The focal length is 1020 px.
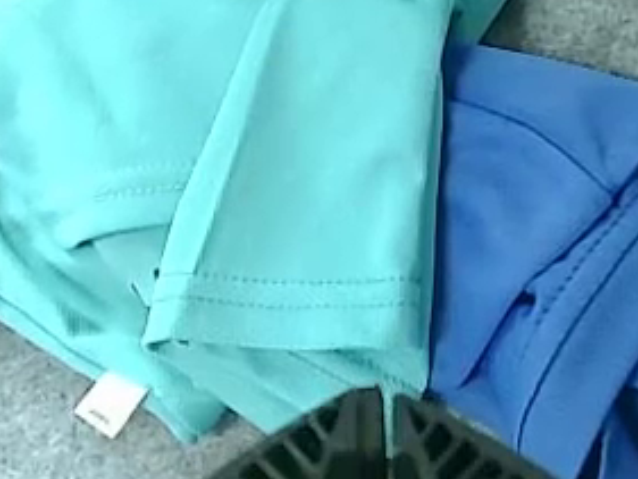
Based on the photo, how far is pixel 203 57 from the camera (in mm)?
284

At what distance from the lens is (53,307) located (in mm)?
303

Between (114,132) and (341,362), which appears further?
(114,132)

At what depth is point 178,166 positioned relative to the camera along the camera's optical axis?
0.912 feet

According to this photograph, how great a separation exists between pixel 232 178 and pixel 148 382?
2.54 inches

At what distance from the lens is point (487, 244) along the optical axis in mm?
255

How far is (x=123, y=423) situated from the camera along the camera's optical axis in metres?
0.32

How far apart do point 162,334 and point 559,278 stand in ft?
0.33

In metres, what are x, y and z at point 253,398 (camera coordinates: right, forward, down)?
(-0.017, 0.268, 0.041)

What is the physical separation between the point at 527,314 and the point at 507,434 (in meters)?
0.03

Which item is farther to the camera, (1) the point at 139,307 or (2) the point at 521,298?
(1) the point at 139,307

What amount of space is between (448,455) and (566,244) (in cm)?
13.8

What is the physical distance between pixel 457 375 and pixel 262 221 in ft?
0.21

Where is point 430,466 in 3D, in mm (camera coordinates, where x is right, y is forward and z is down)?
(12, 114, 25)

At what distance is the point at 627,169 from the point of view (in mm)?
242

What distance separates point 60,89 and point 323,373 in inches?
4.29

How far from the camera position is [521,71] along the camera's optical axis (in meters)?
0.26

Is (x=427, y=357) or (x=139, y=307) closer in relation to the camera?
(x=427, y=357)

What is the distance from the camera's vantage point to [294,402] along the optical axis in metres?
0.26

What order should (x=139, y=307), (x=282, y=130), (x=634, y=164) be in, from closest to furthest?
(x=634, y=164) < (x=282, y=130) < (x=139, y=307)

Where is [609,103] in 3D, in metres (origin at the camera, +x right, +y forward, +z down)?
(0.073, 0.252, -0.034)

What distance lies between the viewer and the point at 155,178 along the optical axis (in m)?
0.28

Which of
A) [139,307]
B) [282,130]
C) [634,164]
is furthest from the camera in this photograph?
[139,307]
